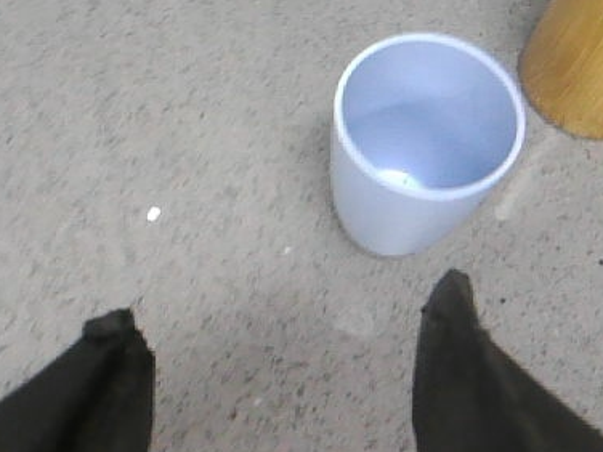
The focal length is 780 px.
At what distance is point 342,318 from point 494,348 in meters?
0.29

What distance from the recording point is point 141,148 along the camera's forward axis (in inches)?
16.81

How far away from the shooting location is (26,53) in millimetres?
447

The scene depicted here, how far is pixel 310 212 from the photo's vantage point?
416 millimetres

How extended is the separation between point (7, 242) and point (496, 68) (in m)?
0.25

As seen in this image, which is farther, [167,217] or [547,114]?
[547,114]

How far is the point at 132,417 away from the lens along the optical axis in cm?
10.9

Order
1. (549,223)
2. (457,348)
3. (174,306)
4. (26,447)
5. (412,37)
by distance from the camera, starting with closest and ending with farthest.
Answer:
(26,447)
(457,348)
(412,37)
(174,306)
(549,223)

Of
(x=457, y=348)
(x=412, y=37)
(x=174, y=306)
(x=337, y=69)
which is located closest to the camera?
(x=457, y=348)

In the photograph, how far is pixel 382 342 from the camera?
1.281 ft

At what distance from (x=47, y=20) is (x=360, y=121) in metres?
0.21

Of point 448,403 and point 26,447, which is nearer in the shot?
point 26,447

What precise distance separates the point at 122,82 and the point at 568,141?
0.832ft

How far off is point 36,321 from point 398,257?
7.14 inches

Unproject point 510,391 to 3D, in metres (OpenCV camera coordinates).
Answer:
(0.025, 0.020, 0.094)

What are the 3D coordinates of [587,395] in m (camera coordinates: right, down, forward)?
(0.138, 0.081, 0.385)

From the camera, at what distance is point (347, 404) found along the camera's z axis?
378 millimetres

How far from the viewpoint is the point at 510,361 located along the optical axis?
0.332 ft

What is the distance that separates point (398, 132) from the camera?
39.3 cm

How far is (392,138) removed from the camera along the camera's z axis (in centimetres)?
39.7

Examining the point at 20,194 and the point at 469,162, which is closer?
the point at 469,162

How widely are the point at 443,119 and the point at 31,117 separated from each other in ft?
0.73

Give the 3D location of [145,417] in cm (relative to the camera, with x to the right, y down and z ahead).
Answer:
(-2.3, 2.8, 11.7)
